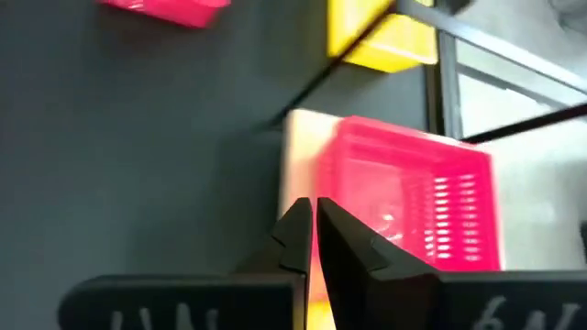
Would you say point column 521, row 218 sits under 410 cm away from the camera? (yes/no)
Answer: Yes.
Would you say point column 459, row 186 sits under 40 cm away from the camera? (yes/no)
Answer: Yes.
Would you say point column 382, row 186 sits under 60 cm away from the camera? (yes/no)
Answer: Yes.
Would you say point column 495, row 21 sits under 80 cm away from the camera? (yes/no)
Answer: No.
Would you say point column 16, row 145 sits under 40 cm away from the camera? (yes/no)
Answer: Yes.
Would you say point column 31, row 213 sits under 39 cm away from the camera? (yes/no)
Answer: Yes.
